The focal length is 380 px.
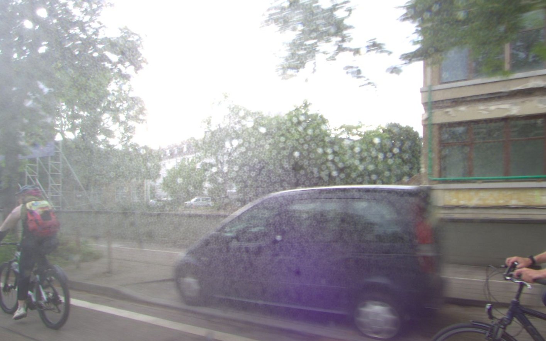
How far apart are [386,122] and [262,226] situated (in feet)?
213

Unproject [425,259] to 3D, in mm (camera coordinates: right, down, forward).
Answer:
(1684, 950, 4161)

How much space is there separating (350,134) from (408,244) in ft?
202

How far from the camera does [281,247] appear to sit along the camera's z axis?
498 cm

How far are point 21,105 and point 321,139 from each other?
29346 mm

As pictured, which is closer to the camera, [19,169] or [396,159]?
[19,169]

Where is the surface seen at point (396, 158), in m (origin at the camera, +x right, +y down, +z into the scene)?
(22.36, -2.03, 69.40)

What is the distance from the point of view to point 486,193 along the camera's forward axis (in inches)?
630

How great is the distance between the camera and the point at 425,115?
683 inches

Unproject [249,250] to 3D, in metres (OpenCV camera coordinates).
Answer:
(-0.33, 1.08, 5.24)

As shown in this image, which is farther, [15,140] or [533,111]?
[533,111]

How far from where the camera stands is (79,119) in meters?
32.1

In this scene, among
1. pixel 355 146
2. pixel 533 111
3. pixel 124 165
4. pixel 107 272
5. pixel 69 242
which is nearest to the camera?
pixel 69 242

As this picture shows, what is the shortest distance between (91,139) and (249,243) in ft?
99.6

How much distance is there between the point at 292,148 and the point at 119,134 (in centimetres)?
1707

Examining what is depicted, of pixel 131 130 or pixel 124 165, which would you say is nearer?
pixel 124 165

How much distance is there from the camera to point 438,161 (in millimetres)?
17072

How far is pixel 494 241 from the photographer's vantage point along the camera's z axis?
7876 millimetres

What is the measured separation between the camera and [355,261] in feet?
14.9

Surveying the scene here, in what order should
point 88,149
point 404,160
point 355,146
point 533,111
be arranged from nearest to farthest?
point 533,111 < point 88,149 < point 355,146 < point 404,160

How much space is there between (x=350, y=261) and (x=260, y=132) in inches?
1442

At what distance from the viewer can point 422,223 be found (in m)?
4.29

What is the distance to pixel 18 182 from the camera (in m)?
10.5
